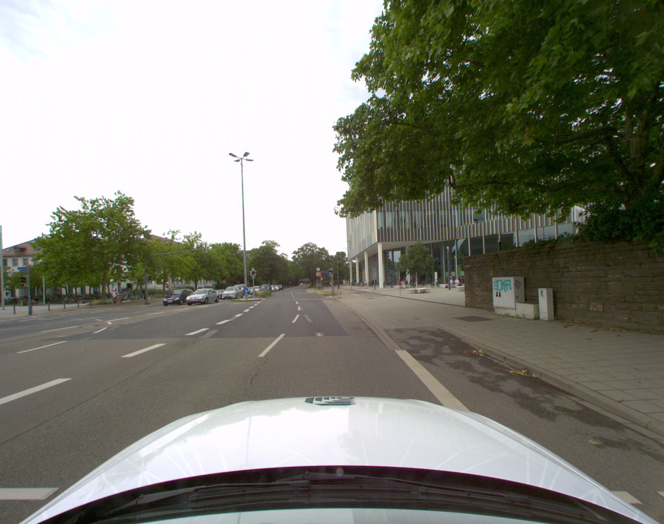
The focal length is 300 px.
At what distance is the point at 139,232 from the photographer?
115ft

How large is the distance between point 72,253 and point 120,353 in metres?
30.1

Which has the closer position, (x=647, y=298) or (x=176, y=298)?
(x=647, y=298)

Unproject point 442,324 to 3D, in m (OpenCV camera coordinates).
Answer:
(3.51, 2.00, 9.67)

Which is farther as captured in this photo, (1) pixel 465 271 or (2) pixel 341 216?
(1) pixel 465 271

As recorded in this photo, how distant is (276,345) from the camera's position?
23.8ft

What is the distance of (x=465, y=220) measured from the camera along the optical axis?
55168 mm

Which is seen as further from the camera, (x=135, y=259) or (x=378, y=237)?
(x=378, y=237)

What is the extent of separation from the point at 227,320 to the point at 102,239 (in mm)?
25915

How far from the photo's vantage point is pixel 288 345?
719cm

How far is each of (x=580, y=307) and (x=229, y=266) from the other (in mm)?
72140

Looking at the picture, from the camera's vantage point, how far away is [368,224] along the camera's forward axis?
200 ft

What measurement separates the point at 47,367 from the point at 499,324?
10903 mm

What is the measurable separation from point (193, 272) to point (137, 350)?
54200mm

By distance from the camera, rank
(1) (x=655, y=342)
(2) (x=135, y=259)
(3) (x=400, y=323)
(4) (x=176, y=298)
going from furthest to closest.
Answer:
(2) (x=135, y=259) → (4) (x=176, y=298) → (3) (x=400, y=323) → (1) (x=655, y=342)

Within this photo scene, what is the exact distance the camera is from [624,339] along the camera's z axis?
6149 millimetres

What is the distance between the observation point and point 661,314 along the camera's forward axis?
6.56 meters

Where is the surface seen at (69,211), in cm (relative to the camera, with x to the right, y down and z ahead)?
(-2740, -510, 3135)

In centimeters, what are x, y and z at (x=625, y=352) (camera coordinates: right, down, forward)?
(507, 156, 526)

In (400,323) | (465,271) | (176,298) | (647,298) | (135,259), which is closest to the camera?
(647,298)

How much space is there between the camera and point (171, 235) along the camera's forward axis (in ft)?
156

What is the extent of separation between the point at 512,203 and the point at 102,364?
1877cm

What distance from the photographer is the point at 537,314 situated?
9398 mm
